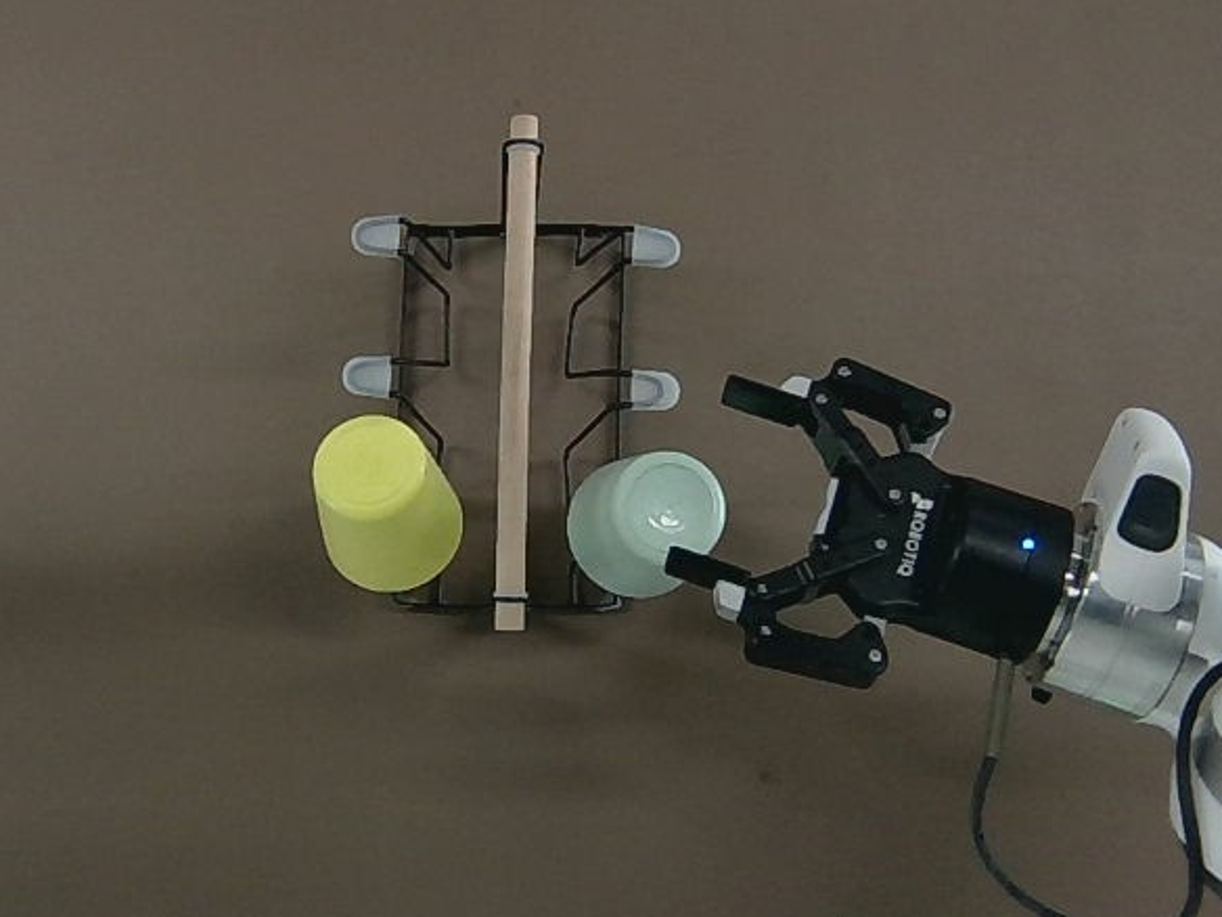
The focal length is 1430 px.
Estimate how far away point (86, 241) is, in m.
0.873
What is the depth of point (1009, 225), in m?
0.875
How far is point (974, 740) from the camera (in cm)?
85.4
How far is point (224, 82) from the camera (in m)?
0.885
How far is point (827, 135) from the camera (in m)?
0.880
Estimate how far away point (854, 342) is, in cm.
86.4
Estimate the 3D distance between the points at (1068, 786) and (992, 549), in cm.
29.6
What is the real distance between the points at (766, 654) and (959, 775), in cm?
26.2
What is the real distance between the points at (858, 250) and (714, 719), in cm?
29.5
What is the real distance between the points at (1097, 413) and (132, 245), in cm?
59.0
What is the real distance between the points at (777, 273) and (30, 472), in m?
0.464
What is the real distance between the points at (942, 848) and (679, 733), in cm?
16.5
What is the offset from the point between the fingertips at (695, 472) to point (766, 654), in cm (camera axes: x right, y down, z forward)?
2.8, 8.1, -2.9
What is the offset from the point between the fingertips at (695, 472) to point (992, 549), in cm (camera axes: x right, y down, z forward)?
12.0, 3.1, -5.8
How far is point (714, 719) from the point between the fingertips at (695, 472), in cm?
22.5
